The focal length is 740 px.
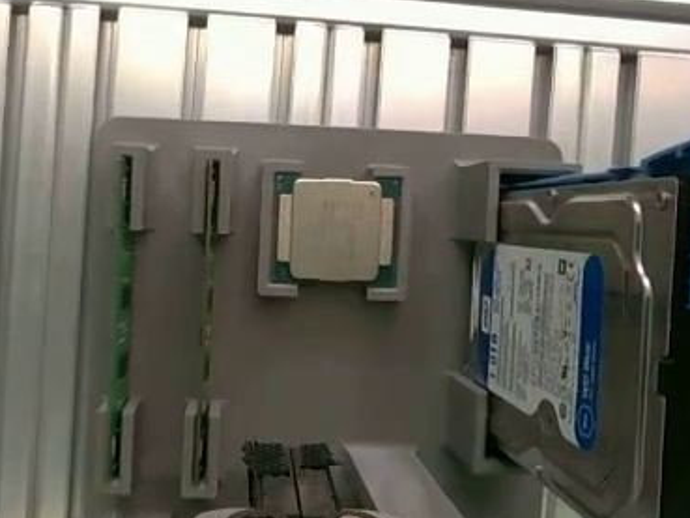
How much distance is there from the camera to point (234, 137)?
1.056 ft

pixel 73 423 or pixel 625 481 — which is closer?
pixel 625 481

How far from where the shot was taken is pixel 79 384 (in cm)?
32.5

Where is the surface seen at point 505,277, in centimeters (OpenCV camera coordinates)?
(6.2, 0.7, 29.5)

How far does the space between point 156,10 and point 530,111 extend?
177 mm

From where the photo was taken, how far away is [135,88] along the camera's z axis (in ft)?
1.049

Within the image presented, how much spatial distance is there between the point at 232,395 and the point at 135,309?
0.058 meters

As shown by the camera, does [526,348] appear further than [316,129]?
No

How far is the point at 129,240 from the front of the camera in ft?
1.006

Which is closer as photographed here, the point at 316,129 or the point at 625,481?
the point at 625,481

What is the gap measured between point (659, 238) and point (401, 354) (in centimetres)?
15.6

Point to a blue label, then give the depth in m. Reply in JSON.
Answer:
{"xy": [567, 348], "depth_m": 0.243}

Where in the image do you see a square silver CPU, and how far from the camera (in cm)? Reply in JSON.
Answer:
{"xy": [335, 230], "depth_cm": 31.6}

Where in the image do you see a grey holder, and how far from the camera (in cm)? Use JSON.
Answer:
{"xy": [393, 376], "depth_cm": 33.7}

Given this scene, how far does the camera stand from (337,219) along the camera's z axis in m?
0.316

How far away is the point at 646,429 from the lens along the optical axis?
202mm

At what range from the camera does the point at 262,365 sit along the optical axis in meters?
0.327

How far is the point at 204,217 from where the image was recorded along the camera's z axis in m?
0.297

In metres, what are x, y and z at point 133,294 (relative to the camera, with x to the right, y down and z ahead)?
(-0.093, 0.016, 0.318)

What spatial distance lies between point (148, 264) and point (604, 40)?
0.766ft
